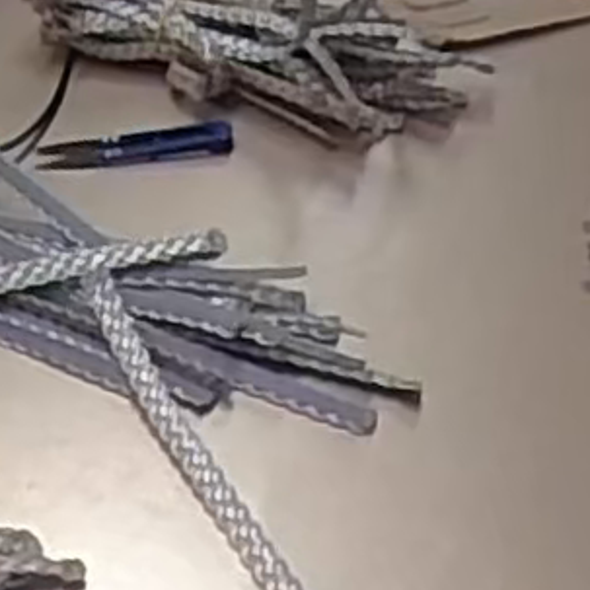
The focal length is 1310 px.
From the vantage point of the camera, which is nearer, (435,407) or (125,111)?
(435,407)

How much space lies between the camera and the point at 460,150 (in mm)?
692

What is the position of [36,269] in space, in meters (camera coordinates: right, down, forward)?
(-0.115, -0.011, 0.578)

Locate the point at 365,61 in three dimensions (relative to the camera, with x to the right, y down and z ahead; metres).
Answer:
(0.038, -0.126, 0.709)

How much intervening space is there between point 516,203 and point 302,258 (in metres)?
0.127

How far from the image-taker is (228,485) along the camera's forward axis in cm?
50.6

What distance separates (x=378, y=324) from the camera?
0.574 metres

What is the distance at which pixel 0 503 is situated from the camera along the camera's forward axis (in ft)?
1.645

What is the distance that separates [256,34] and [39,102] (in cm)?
13.9

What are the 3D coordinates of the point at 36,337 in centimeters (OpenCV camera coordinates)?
(-11.2, 1.9, 56.2)

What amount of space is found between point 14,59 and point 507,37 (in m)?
0.287

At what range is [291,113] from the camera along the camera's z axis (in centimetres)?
69.3

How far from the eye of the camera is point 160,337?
559 mm

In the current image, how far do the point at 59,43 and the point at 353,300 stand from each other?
0.262 metres

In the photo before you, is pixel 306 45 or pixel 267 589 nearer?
pixel 267 589

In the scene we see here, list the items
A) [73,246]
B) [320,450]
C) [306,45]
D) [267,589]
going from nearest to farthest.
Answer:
[267,589] < [320,450] < [73,246] < [306,45]

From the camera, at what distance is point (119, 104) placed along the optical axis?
0.714 meters

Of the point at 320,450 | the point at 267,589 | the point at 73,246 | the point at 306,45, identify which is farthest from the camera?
the point at 306,45

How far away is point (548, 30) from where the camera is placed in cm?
78.7

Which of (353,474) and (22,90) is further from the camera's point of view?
(22,90)

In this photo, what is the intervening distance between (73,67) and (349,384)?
0.930 feet

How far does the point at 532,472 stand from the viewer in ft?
1.725

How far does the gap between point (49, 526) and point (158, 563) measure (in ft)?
0.146
